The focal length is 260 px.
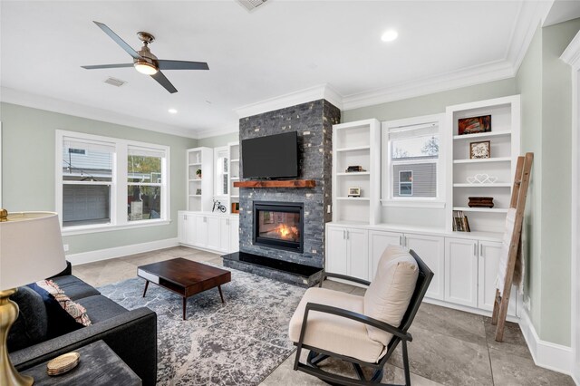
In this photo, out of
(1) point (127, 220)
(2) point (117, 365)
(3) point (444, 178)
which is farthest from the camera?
(1) point (127, 220)

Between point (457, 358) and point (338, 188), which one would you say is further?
point (338, 188)

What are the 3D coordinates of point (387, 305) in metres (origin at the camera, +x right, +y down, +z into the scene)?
(0.63, 0.73, 1.67)

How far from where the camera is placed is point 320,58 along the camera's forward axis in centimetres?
306

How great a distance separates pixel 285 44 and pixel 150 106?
3.24 m

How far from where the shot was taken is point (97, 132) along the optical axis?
5047 mm

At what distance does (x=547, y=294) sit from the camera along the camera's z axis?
82.7 inches

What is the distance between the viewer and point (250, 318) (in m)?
2.80

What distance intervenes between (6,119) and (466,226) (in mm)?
6814

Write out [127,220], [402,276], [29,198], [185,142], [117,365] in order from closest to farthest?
[117,365] < [402,276] < [29,198] < [127,220] < [185,142]

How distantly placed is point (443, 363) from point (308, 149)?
121 inches

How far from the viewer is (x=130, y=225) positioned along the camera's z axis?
5.54 metres

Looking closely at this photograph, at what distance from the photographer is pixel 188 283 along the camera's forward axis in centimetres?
284

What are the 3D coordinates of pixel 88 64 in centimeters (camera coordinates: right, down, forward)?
(-249, -158, 320)

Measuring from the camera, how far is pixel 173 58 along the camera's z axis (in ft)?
9.97

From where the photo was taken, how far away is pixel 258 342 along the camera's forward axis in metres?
2.36

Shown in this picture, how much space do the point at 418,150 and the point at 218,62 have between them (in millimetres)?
2972

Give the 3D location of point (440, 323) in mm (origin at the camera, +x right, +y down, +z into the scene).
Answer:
(1607, 1394, 2758)

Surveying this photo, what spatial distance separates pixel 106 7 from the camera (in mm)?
2209

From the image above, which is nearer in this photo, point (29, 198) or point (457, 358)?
point (457, 358)

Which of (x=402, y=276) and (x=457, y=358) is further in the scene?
(x=457, y=358)

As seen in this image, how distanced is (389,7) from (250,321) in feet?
10.6

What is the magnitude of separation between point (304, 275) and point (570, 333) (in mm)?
2621
